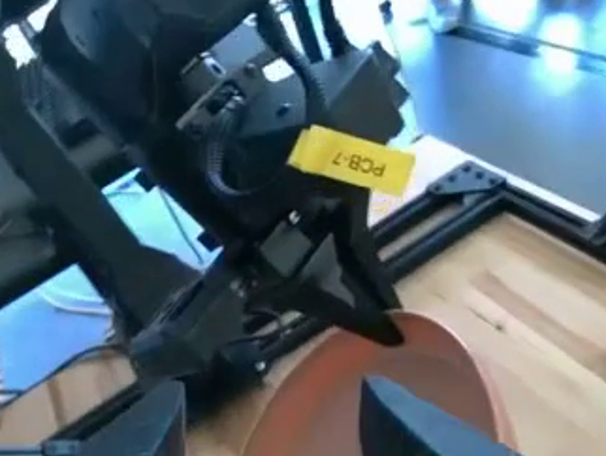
shift to point the fingers at the plate @ [328, 439] ... Right 47 mm, down 122 mm.
forward gap from the gripper tips along the gripper's pointing direction to the plate @ [328, 439] ... 174 mm.
